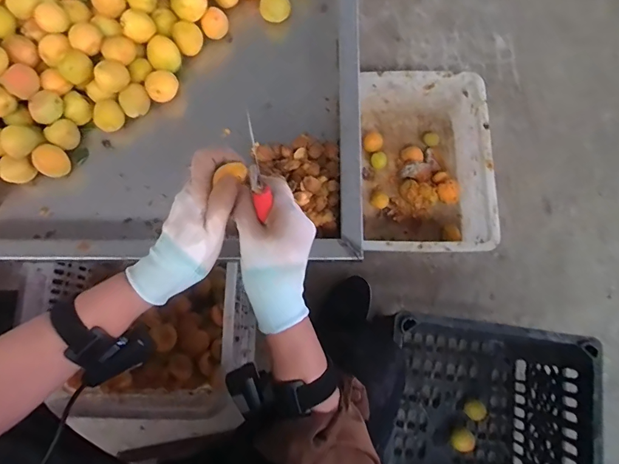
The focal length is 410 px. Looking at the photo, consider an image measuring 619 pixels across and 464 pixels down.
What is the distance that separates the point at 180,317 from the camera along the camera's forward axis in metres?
0.806

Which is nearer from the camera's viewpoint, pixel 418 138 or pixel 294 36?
pixel 294 36

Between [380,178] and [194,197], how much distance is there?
2.130ft

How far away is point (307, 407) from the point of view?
37.7 cm

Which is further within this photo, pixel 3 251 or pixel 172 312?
pixel 172 312

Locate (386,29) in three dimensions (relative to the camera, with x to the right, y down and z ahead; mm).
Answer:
(191, -503, 1018)

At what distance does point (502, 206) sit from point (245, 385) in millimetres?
644

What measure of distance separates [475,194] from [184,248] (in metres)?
0.674

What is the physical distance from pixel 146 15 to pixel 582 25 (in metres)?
1.023

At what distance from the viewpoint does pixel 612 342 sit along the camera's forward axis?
2.531ft

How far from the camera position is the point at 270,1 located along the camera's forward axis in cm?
60.1

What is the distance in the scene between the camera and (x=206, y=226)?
1.237 ft

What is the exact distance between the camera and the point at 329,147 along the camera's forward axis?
22.30 inches

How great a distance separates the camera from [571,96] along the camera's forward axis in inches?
39.11

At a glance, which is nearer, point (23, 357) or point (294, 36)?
point (23, 357)

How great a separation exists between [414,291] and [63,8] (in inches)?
31.58

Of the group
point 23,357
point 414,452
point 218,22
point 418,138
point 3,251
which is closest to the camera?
point 23,357

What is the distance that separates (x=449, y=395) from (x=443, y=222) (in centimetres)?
35.8

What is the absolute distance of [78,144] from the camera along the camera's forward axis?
580 mm

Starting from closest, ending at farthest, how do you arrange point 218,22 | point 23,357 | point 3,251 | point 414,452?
point 23,357, point 3,251, point 218,22, point 414,452

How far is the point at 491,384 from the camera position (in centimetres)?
80.4

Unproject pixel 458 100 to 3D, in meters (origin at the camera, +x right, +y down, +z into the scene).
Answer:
(0.344, -0.302, 0.943)

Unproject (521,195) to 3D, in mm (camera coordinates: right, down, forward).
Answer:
(418, -72, 808)
